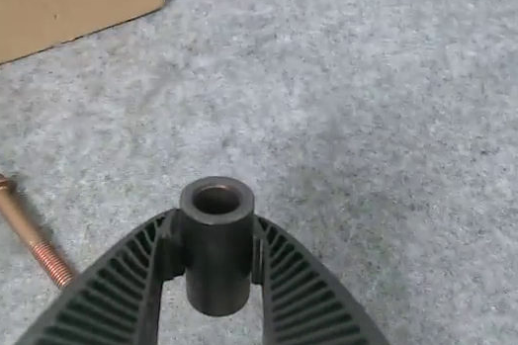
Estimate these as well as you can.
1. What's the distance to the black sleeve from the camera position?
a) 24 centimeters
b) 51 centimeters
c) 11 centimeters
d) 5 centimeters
c) 11 centimeters
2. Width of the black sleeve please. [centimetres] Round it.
2 centimeters.
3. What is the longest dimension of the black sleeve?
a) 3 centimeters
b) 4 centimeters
b) 4 centimeters
